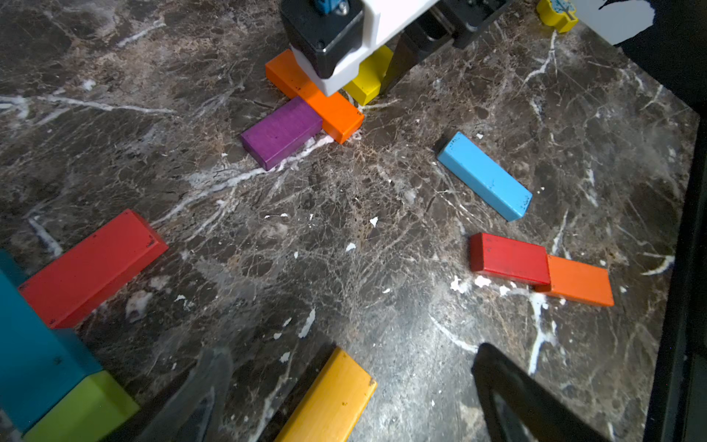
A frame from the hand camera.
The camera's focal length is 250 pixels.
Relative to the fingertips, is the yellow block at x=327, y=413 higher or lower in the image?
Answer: Lower
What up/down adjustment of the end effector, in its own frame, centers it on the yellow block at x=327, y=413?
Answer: Down by 2.7 inches
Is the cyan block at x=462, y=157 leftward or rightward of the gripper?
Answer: Right
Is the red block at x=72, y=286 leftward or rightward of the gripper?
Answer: Left
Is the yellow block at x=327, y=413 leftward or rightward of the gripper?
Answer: Left
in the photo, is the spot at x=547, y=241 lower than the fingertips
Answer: No
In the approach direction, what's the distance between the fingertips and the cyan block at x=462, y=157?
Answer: 6.1 inches
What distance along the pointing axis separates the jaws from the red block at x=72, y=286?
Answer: 1.6 inches
